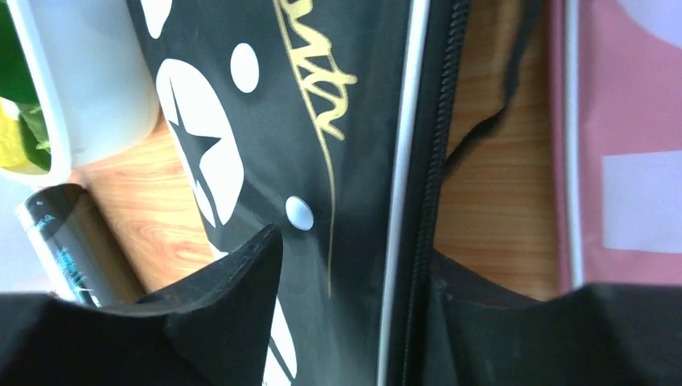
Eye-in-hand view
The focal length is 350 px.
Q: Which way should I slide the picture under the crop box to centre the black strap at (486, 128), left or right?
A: left
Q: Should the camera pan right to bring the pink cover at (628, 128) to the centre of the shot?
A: yes
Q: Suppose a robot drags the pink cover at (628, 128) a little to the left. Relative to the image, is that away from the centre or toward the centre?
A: toward the centre
